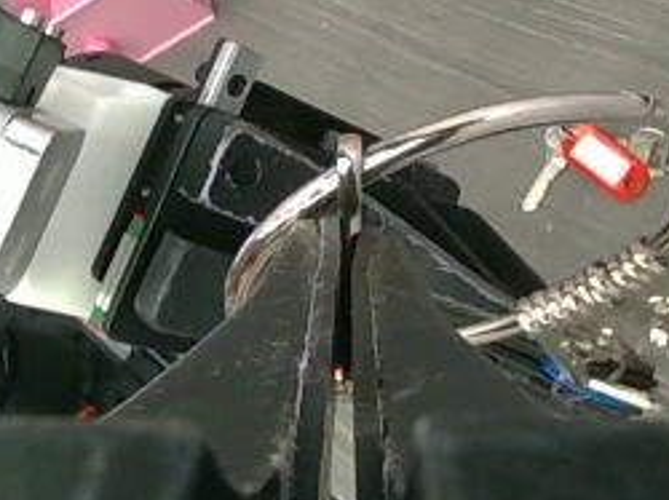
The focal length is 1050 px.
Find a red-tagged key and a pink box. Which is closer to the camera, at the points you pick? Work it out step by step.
Red-tagged key: at (595, 153), depth ≈ 50.9 cm
Pink box: at (137, 12), depth ≈ 67.4 cm
Depths: 50.9 < 67.4
Closer: red-tagged key
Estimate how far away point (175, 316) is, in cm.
24.6
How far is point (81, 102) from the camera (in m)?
0.250
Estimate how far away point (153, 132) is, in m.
0.260
